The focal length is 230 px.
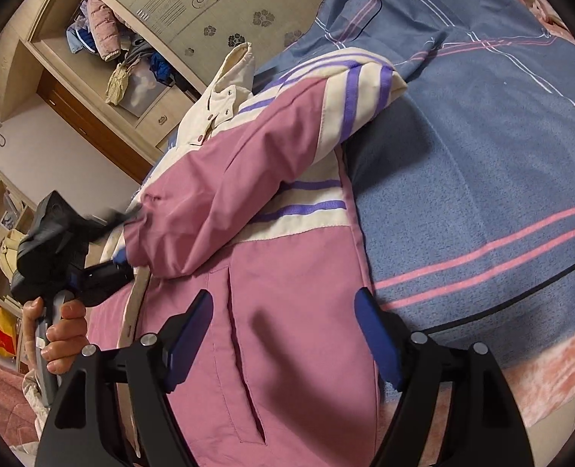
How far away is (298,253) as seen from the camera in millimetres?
155

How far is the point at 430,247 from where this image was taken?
0.12 metres

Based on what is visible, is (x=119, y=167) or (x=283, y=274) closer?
(x=283, y=274)

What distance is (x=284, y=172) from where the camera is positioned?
0.16 m

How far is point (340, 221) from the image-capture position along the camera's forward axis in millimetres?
152

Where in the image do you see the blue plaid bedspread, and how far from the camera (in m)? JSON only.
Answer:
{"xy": [478, 155], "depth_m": 0.117}

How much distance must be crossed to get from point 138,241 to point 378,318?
19.9cm

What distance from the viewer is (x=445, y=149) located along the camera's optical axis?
0.440 feet

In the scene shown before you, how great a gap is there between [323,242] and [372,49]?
41.8 centimetres

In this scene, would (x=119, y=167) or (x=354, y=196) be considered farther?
(x=119, y=167)

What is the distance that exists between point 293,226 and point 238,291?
2.42 inches

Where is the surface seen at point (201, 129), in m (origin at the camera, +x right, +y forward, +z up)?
(-0.166, 0.400, 0.201)

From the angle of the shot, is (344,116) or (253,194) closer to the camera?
(344,116)

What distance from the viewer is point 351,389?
0.10 metres

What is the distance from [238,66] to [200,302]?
0.55 meters

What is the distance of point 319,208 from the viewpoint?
164 millimetres

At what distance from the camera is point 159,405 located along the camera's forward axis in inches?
1.69

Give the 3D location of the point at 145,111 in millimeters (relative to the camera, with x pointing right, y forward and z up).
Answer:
(-843, 1067, 723)
